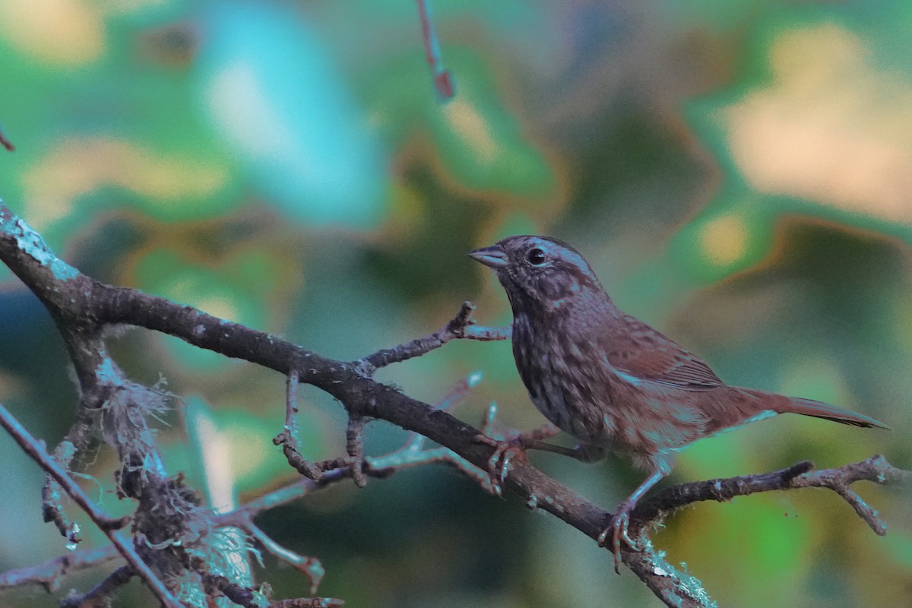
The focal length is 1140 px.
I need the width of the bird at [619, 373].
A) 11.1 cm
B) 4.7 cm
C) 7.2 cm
B) 4.7 cm
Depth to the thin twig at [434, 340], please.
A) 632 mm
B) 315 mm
B) 315 mm
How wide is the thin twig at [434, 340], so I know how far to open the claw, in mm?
4 mm
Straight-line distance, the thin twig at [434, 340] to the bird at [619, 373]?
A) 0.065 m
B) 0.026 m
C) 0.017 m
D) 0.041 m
A) 0.065 m
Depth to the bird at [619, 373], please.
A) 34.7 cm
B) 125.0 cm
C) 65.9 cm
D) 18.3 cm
A) 34.7 cm
